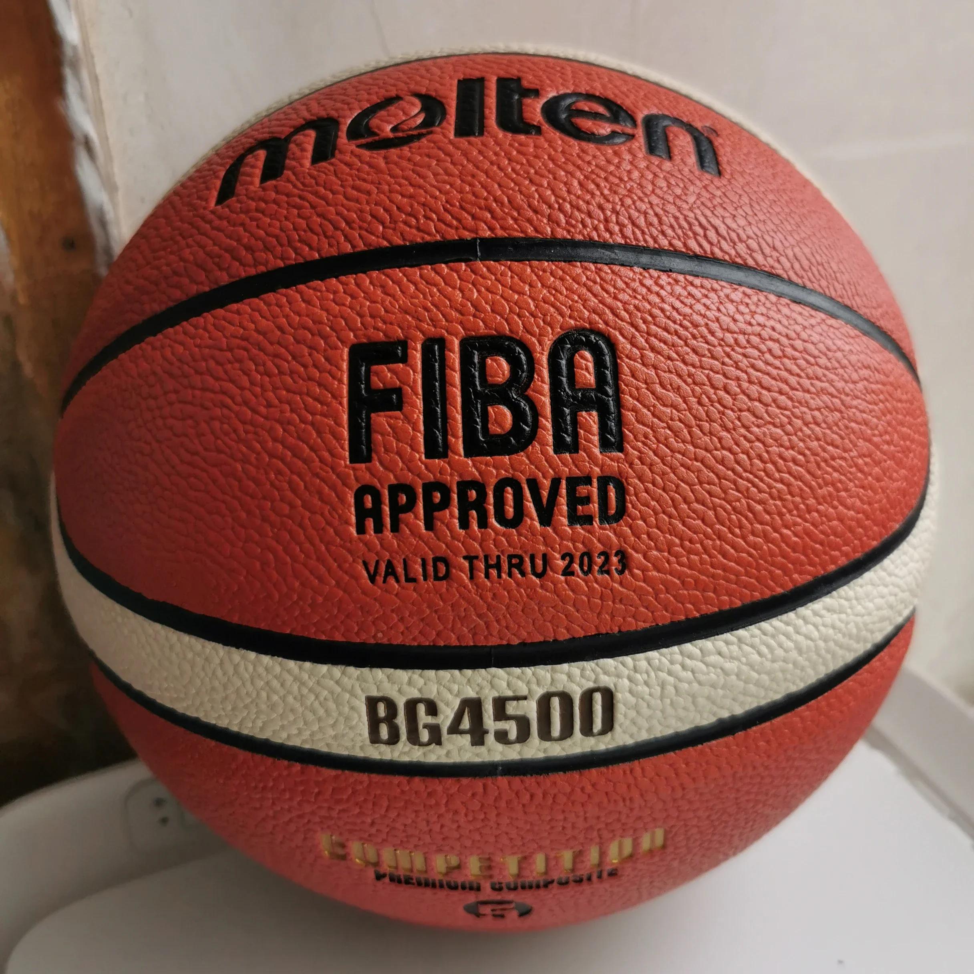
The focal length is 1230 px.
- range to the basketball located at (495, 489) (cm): 31.3
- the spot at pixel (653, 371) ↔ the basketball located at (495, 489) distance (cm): 5.1
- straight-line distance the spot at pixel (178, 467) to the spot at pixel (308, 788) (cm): 9.6
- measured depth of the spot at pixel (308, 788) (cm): 34.3
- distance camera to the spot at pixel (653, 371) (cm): 31.8
